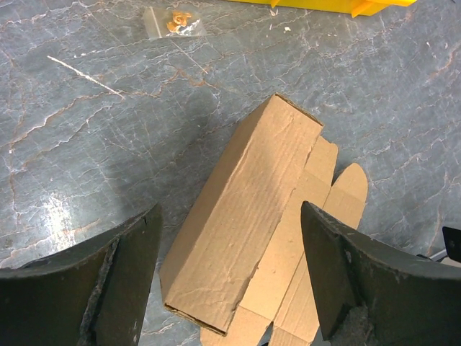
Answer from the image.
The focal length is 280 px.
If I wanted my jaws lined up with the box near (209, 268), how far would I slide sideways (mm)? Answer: 16 millimeters to the left.
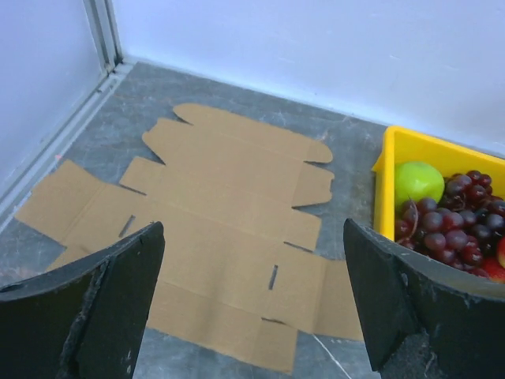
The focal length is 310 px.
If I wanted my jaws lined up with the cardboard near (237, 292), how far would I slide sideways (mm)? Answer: 18 millimeters to the left.
